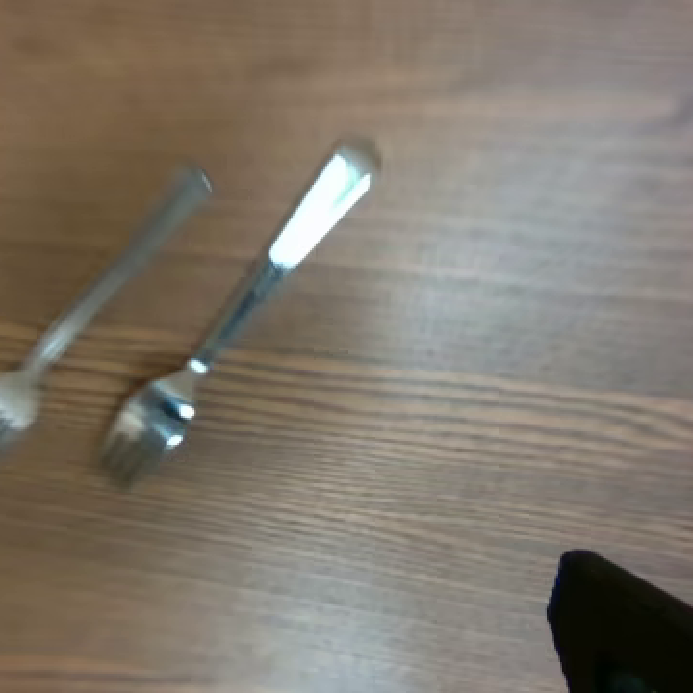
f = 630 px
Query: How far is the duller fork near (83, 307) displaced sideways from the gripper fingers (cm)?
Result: Left 7.5 cm.
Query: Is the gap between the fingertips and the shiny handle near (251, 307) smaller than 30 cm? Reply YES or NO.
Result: YES.
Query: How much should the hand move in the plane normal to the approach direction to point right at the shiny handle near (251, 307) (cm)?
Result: Left 0.1 cm; down 3.1 cm.
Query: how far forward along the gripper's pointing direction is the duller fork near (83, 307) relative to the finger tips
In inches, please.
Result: Around 7.3 in.
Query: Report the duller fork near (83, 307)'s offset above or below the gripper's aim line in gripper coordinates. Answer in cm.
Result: Down 3.4 cm.
